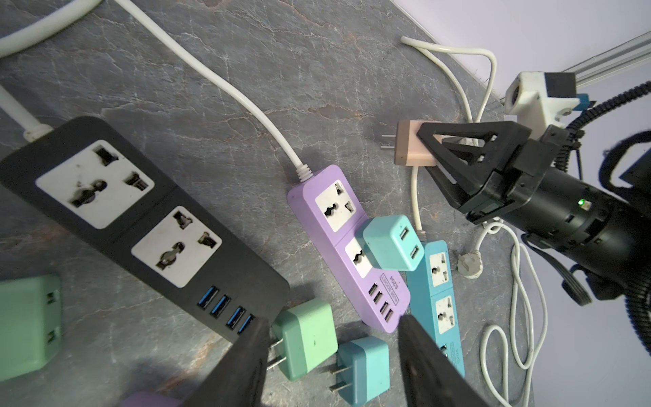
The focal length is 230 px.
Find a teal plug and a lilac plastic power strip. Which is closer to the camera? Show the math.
Teal plug: pixel (362, 355), depth ≈ 20.4 cm
Lilac plastic power strip: pixel (383, 284), depth ≈ 22.5 cm
Depths: 20.4 < 22.5
Closer to the camera: teal plug
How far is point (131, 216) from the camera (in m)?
0.127
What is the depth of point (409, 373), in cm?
8.3
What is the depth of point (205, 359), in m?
0.162
